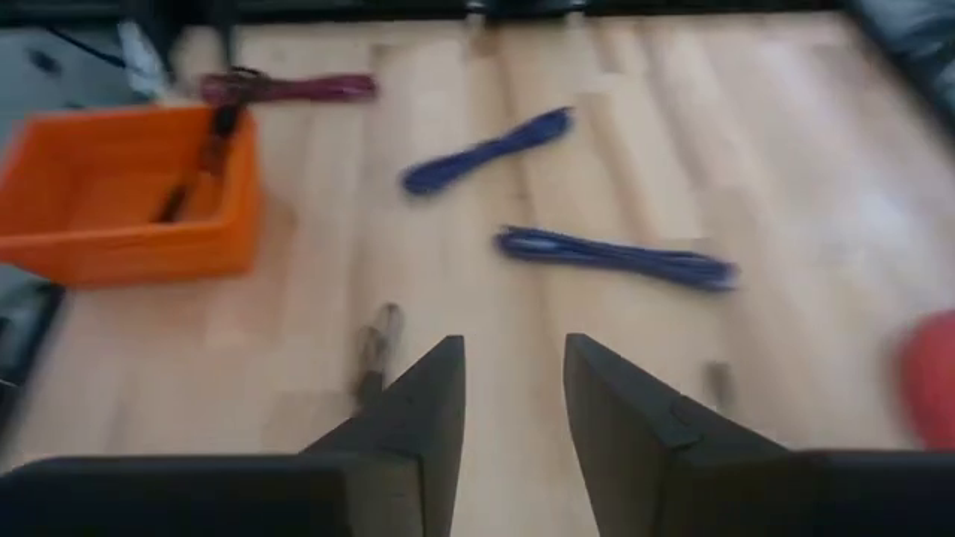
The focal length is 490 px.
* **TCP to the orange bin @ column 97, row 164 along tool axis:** 26.8cm
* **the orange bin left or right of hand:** left
